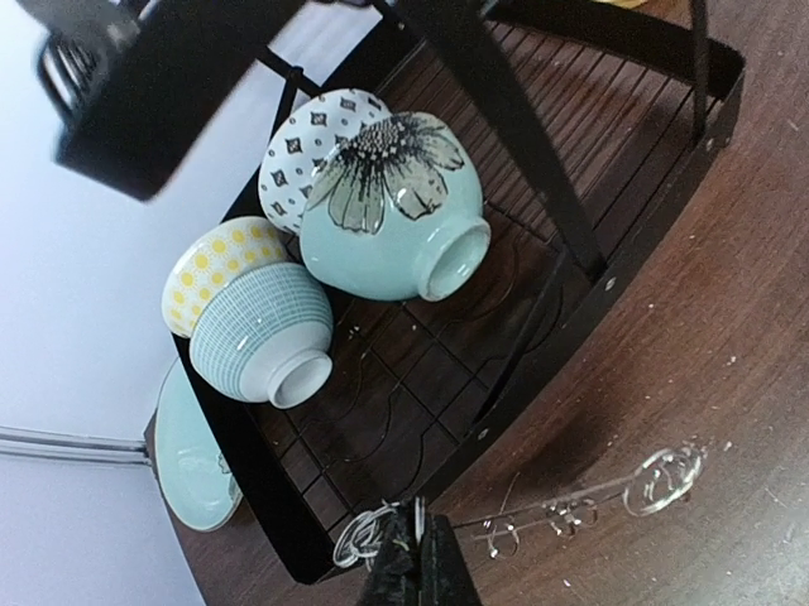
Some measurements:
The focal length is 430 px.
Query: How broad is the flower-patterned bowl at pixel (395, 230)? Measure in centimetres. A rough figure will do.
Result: 9 cm.
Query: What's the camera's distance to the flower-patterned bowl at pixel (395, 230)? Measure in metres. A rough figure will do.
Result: 0.20 m.
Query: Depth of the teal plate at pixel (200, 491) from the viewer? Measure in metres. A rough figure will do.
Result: 0.38 m.
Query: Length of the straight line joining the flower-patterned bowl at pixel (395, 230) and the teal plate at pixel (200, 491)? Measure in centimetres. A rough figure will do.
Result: 36 cm.
